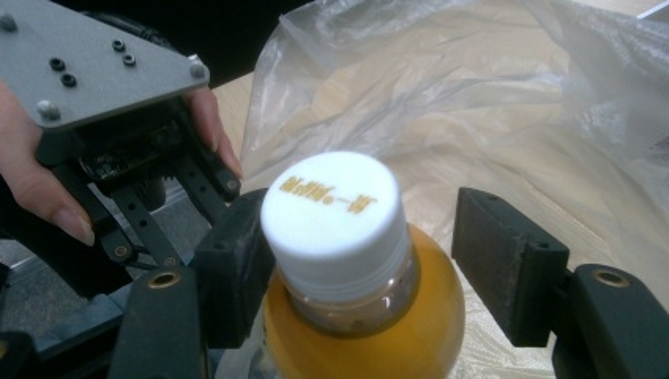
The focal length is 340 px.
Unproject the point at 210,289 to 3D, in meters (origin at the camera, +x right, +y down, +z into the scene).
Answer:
(-0.024, 0.020, 0.067)

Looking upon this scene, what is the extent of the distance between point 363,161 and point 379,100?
0.216m

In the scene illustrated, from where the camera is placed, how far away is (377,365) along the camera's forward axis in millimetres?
78

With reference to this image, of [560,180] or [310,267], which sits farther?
[560,180]

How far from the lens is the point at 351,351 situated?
0.219ft

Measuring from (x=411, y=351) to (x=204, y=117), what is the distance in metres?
0.160

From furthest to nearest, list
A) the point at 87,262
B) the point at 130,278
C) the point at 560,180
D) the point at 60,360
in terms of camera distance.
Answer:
the point at 130,278 → the point at 87,262 → the point at 560,180 → the point at 60,360

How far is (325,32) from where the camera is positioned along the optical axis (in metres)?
0.252

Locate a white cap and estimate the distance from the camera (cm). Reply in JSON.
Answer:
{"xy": [340, 206], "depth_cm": 6.7}

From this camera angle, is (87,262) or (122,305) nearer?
(122,305)

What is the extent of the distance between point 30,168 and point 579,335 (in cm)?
20.4

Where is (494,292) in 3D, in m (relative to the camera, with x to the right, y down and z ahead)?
(0.038, 0.024, 0.080)

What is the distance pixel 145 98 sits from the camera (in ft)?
0.417

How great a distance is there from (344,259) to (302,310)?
0.050 ft

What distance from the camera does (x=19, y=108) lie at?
0.512 feet

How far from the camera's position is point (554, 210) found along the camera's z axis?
0.246 m

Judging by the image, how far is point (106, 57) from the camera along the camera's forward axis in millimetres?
128

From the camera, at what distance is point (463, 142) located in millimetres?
303
